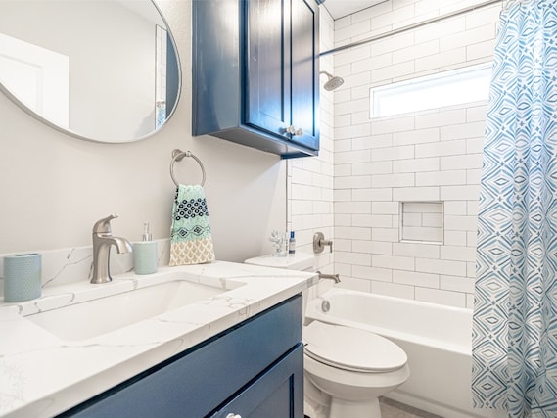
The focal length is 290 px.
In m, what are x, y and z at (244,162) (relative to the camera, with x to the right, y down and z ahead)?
(-0.17, -0.24, 1.45)

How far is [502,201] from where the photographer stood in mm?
1344

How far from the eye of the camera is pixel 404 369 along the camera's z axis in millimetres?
1311

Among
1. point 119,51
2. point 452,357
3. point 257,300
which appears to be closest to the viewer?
point 257,300

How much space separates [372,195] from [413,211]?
33cm

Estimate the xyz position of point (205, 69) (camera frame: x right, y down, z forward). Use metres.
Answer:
(-0.30, -0.56, 1.15)

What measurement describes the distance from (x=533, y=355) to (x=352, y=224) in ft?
4.40

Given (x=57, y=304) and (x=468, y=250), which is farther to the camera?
(x=468, y=250)

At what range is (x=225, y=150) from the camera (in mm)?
1334

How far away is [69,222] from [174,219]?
1.05ft

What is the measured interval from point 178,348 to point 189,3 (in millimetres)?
1290

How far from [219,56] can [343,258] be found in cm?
183

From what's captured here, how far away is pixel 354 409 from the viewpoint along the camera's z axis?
131cm

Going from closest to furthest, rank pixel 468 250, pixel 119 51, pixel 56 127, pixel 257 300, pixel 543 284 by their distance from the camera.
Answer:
pixel 257 300 < pixel 56 127 < pixel 119 51 < pixel 543 284 < pixel 468 250

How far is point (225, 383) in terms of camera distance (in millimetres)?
582

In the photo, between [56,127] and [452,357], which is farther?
[452,357]

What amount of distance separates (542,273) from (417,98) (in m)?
1.48

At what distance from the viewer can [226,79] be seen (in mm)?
1082

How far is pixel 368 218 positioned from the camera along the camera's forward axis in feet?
7.57

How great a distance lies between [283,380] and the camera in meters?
0.78

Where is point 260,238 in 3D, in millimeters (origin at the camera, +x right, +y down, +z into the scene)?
(-97, 162, 1578)

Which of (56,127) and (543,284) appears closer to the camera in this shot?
(56,127)

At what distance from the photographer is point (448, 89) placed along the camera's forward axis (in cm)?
206
